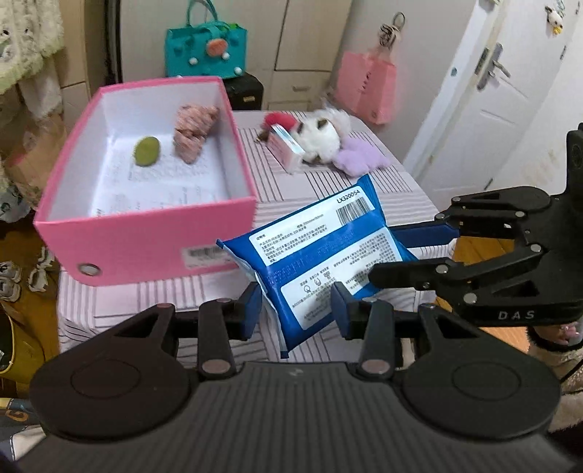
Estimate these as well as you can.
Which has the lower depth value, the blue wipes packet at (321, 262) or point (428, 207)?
the blue wipes packet at (321, 262)
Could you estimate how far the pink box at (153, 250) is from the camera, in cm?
21.9 centimetres
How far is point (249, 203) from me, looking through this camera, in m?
0.218 metres
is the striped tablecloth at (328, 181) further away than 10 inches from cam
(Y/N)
Y
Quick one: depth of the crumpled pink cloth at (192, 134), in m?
0.366 metres
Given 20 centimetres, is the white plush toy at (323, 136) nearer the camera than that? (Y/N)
N
